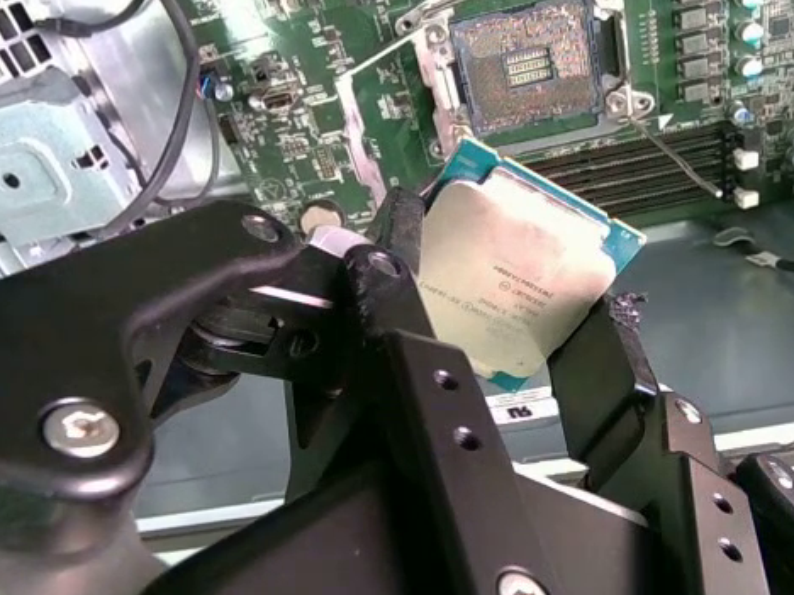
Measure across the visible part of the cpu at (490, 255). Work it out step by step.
Actual size: about 4.2 cm
Edges: (424, 210), (582, 319)
Size in pixels = sqrt((582 - 424)^2 + (319 - 210)^2) = 192 px
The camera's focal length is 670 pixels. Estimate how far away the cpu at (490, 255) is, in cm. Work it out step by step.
Distance from the camera = focal length * actual size / size in pixels = 670 * 4.2 / 192 = 14.7 cm
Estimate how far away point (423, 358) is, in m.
0.088
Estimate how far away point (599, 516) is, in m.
0.087
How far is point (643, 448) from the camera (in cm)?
11.2
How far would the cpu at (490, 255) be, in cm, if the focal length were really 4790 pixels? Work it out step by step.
Distance from the camera = focal length * actual size / size in pixels = 4790 * 4.2 / 192 = 104.8 cm
